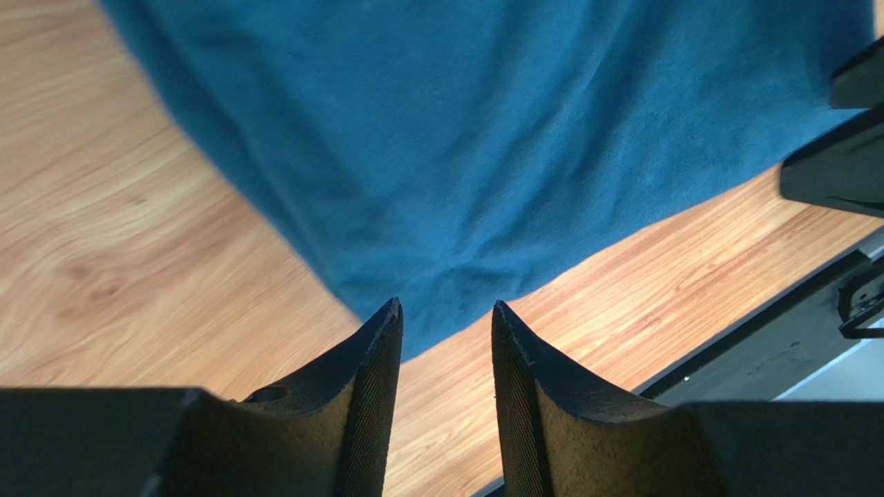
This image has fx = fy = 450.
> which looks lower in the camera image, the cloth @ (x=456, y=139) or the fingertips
The fingertips
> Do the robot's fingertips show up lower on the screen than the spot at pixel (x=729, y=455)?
Nope
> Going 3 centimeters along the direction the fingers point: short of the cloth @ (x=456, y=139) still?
Yep
